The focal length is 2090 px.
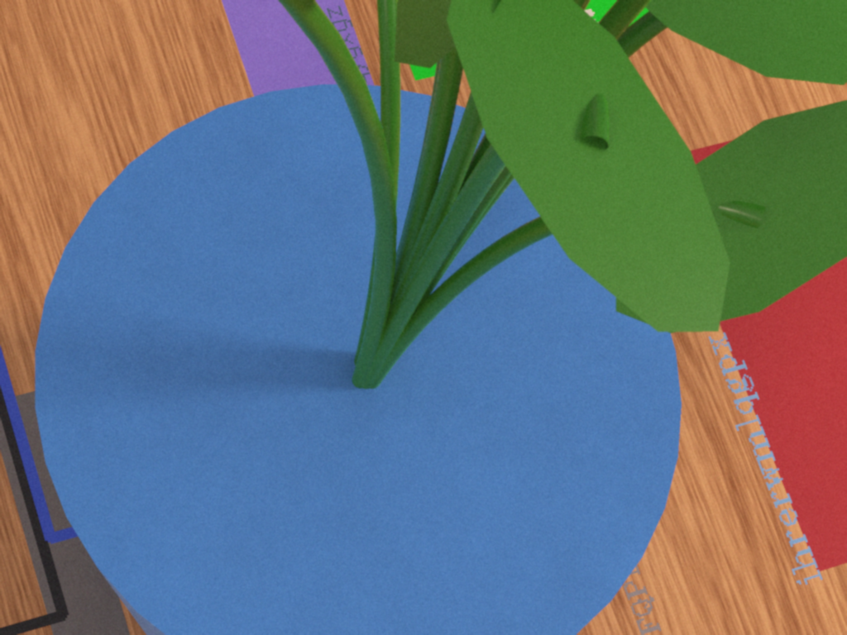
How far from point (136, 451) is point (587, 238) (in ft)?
0.718

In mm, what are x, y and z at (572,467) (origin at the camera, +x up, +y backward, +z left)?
(-34, -474, -34)

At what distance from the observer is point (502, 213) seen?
0.493 meters

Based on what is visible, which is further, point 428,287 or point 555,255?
point 555,255

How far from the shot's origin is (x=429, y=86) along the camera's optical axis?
0.651 m

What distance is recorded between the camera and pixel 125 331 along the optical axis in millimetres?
466

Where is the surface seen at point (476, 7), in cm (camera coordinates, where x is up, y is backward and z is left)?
(3.8, -25.8, -0.6)

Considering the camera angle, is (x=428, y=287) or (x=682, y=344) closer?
(x=428, y=287)

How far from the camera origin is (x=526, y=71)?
10.24 inches

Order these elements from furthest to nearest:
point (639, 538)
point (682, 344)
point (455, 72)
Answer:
point (682, 344)
point (639, 538)
point (455, 72)

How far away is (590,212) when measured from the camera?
260 millimetres

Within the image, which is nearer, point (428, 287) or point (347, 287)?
point (428, 287)

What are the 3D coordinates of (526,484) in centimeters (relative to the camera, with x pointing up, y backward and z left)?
(-3.8, -47.1, -2.3)

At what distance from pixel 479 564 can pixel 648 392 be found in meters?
0.059

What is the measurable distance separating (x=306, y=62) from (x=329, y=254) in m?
0.178

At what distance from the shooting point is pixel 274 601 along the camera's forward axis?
45.1 cm

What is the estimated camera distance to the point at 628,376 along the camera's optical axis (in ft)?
1.589

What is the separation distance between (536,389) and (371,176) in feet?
0.454

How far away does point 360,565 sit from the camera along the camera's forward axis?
0.457 m

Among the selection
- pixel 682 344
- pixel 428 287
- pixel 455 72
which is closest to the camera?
pixel 455 72

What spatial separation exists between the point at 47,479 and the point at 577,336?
0.178 meters

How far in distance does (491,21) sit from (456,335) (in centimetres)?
22.5

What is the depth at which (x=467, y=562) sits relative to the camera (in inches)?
18.18
